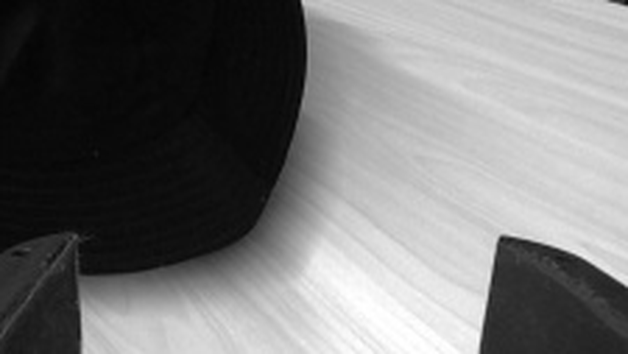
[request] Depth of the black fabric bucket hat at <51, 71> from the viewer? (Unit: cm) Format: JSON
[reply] {"value_cm": 22.1}
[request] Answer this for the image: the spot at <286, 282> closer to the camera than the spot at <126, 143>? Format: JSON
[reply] {"value": false}
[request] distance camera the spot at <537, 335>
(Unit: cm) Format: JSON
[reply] {"value_cm": 9.0}
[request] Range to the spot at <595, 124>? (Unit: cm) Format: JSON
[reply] {"value_cm": 35.3}
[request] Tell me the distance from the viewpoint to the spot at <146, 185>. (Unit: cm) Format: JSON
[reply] {"value_cm": 27.1}
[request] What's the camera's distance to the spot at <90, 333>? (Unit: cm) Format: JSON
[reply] {"value_cm": 31.2}
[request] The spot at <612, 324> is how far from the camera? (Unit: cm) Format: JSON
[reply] {"value_cm": 7.6}
